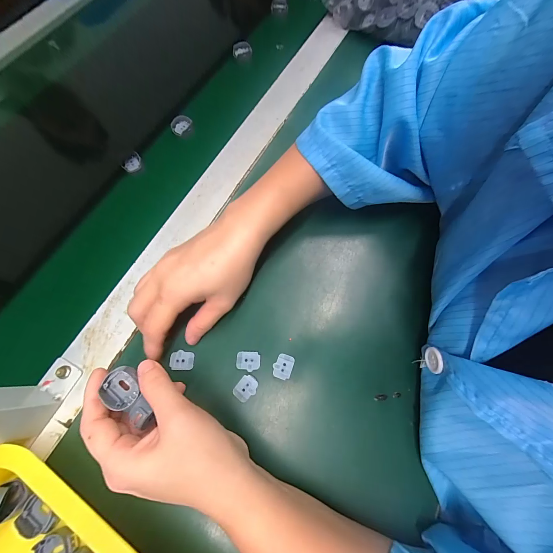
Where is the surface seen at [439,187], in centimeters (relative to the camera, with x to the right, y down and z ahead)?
(15.0, -8.2, 24.4)

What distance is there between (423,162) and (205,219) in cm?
22.6

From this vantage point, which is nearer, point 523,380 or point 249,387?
point 523,380

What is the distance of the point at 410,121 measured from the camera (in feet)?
0.71

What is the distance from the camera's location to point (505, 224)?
0.551ft

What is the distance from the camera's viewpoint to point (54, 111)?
0.85 meters

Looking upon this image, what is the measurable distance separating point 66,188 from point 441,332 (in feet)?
4.42

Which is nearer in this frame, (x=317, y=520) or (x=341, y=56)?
(x=317, y=520)

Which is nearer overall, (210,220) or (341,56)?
(210,220)

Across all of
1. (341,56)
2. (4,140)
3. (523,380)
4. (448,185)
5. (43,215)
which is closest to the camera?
(523,380)

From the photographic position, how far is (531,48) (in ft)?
0.51

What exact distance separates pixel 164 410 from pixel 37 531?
151 millimetres

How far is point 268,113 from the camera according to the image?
35.7 cm

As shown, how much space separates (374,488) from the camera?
24.0cm

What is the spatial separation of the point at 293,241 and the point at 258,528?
0.23 m

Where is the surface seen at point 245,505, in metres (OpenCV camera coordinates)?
(-0.019, 0.137, 0.158)

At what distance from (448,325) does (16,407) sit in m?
0.33

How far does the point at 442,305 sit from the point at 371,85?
20.4 cm

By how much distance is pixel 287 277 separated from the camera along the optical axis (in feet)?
0.90

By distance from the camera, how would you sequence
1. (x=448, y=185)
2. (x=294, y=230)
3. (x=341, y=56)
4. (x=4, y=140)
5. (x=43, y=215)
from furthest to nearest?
(x=43, y=215) → (x=4, y=140) → (x=341, y=56) → (x=294, y=230) → (x=448, y=185)

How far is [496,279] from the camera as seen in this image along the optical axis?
0.19m

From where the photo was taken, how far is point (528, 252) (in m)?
0.17

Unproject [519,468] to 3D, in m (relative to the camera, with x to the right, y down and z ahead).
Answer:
(0.148, 0.117, 0.161)
